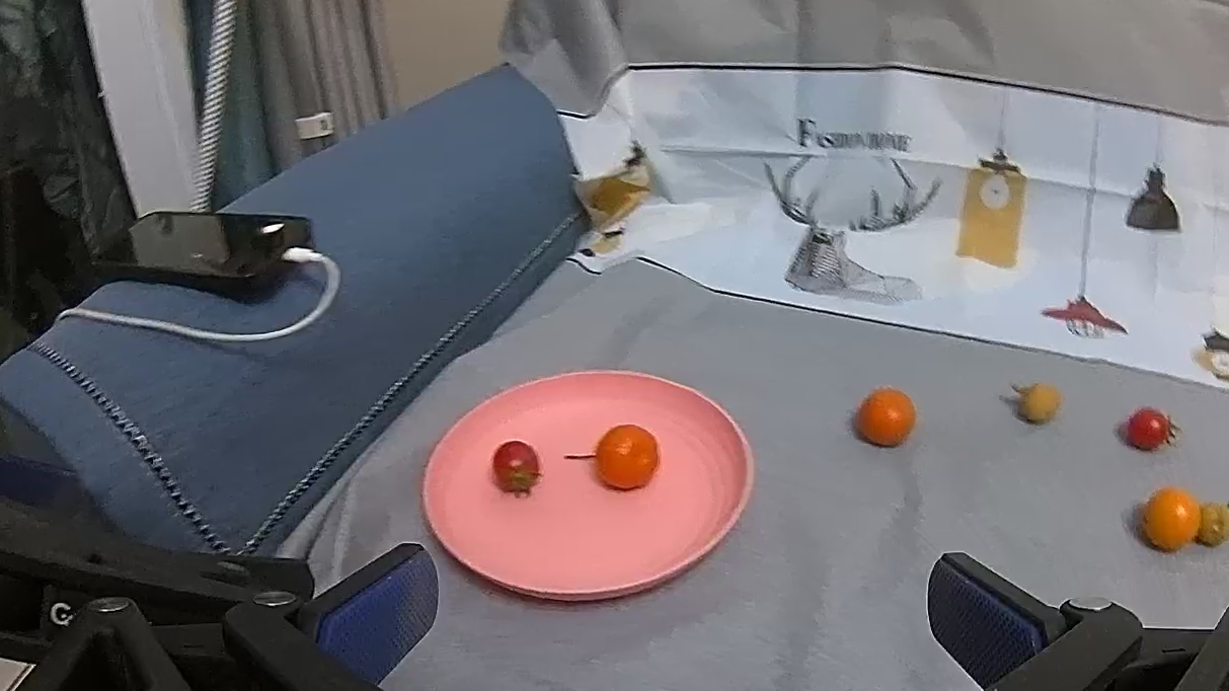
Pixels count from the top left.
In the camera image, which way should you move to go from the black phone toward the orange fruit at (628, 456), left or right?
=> right
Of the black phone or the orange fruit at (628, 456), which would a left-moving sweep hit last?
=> the black phone
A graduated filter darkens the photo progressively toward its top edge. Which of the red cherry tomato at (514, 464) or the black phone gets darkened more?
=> the black phone
